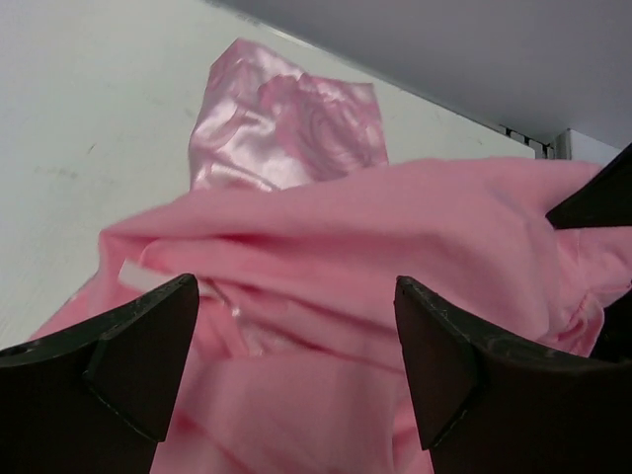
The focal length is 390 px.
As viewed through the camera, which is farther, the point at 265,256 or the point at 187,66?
the point at 187,66

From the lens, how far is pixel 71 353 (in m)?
0.074

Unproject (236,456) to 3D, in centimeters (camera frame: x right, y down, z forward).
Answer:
(-3.8, 11.3, 20.2)

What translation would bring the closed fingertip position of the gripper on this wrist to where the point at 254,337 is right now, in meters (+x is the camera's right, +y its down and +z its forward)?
(-0.028, 0.043, 0.089)

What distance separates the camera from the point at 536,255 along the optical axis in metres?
0.216

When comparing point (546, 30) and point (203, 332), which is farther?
point (546, 30)

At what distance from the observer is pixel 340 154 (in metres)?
0.407

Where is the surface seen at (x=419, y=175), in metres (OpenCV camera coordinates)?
(0.068, -0.040, 0.239)

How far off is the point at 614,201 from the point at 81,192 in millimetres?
386

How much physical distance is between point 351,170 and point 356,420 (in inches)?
9.93

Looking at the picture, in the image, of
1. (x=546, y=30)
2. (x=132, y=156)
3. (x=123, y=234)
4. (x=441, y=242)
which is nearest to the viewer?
(x=441, y=242)

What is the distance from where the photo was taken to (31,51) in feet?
1.217

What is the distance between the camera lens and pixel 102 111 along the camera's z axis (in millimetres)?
365

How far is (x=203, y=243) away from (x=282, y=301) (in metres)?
0.066

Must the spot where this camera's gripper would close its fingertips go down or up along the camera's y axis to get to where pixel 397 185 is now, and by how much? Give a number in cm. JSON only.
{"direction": "up", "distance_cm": 5.1}

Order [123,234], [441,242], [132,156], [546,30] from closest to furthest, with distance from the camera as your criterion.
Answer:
[441,242]
[123,234]
[132,156]
[546,30]

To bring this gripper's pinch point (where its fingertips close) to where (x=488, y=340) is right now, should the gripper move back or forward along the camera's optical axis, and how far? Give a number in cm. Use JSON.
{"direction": "back", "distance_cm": 6.6}

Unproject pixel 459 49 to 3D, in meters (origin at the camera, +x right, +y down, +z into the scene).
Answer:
(0.191, -0.242, 0.487)

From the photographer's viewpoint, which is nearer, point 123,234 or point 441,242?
point 441,242

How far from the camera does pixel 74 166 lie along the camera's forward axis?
335 millimetres

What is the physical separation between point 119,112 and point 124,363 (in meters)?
0.345

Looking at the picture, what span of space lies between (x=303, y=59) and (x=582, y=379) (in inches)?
19.06

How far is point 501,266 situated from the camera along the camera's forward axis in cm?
20.3

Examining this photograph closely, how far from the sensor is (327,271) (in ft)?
0.790

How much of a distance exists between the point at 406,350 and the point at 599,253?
6.99 inches

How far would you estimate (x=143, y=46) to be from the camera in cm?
41.1

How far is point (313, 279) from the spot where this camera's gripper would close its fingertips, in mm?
91
